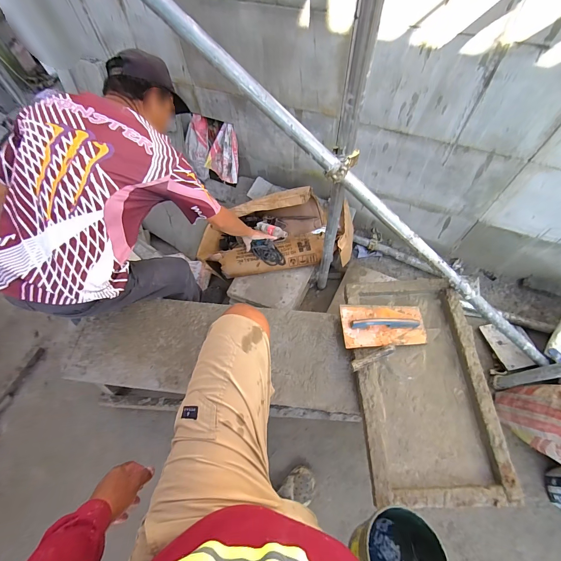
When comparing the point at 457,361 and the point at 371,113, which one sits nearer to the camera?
the point at 457,361

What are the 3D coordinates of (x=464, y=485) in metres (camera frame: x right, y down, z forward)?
(0.537, 0.597, 0.863)

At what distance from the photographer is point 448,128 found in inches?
44.98

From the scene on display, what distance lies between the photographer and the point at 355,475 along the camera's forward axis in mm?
1240

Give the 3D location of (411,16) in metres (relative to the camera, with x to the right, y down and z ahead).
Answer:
(0.403, -0.810, 0.906)

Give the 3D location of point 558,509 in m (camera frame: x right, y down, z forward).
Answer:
(1.099, 0.905, 1.169)

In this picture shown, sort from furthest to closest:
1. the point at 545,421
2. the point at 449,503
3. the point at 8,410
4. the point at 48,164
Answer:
the point at 8,410, the point at 545,421, the point at 449,503, the point at 48,164

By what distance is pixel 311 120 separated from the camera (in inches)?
52.59

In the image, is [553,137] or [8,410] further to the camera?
[8,410]

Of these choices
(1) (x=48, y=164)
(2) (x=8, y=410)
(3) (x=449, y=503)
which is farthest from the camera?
(2) (x=8, y=410)

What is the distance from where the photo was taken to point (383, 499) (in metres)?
0.830

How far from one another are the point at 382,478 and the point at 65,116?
4.284 feet

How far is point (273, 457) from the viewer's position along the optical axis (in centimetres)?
131.7

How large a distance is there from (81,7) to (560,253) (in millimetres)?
2421

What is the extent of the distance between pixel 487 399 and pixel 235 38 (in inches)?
61.61

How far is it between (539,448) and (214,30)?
2.103 meters

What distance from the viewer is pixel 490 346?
1.460 metres

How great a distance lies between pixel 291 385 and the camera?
1039 mm

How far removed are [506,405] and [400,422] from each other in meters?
0.725

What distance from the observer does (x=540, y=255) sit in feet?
4.795

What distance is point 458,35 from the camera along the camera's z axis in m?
0.911

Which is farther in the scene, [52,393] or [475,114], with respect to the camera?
[52,393]

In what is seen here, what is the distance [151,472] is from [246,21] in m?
1.443
